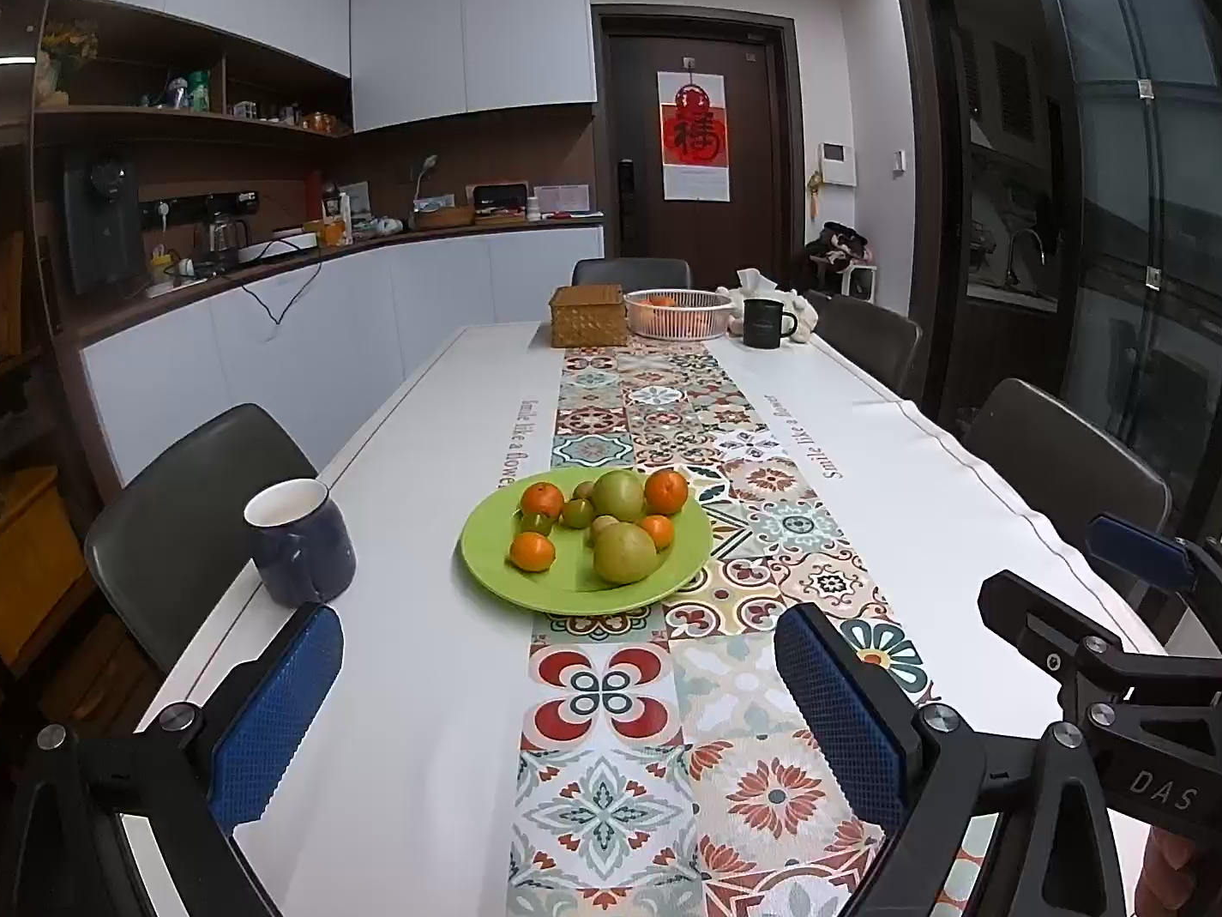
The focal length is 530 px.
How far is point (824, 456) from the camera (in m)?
0.603
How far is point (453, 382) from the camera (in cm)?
94.2
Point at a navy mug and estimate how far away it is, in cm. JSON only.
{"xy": [299, 538], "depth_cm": 37.7}
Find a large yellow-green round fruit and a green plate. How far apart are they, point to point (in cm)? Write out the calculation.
Large yellow-green round fruit: at (623, 549), depth: about 40.0 cm
Green plate: at (571, 592), depth: about 40.5 cm
Offset across the image: about 5.3 cm
Depth offset = 40.5 - 40.0 = 0.5 cm
Straight-line distance = sqrt(offset across the image^2 + depth offset^2) = sqrt(5.3^2 + 0.5^2) = 5.3 cm
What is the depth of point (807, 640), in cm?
9.4
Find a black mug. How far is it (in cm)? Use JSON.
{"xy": [761, 332], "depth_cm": 103.3}
